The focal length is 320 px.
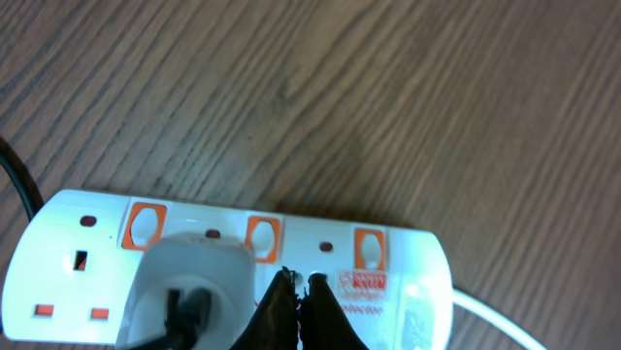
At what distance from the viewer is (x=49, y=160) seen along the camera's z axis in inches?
6.32

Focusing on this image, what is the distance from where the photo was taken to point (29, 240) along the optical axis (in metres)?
0.13

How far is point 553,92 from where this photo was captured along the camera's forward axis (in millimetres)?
215

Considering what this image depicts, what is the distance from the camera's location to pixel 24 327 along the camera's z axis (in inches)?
5.25

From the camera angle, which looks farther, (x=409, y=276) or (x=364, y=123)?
(x=364, y=123)

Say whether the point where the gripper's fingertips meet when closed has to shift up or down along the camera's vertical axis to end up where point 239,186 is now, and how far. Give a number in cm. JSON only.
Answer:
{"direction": "up", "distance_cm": 2.8}

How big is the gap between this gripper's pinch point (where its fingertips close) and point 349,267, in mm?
66

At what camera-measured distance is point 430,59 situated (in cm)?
20.1

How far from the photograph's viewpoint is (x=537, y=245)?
204mm

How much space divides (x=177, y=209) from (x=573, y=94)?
26.8 centimetres

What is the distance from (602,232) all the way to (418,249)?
150 mm

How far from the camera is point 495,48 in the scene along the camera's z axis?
0.21 metres

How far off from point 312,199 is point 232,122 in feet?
0.21

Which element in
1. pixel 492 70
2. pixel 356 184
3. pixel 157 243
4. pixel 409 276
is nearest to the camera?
pixel 157 243

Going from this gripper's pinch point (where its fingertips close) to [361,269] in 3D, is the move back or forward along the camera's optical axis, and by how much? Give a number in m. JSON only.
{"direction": "forward", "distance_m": 0.062}

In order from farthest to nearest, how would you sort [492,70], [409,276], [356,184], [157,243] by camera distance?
[492,70] > [356,184] > [409,276] > [157,243]

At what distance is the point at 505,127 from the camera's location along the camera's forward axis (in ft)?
0.68

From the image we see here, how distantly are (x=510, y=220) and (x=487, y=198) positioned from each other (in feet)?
0.07

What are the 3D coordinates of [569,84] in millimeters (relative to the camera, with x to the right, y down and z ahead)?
(183, -62, 218)

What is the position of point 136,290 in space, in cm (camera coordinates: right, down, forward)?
(-6.2, 4.2, 11.4)

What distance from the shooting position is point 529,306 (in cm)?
20.0

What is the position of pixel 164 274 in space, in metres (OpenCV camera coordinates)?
(-0.052, 0.037, 0.114)

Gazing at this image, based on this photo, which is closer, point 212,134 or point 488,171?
point 212,134

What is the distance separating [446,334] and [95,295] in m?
0.17

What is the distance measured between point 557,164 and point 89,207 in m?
0.28

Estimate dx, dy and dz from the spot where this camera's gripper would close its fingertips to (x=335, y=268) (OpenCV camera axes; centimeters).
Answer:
(1.4, 1.2, 6.0)
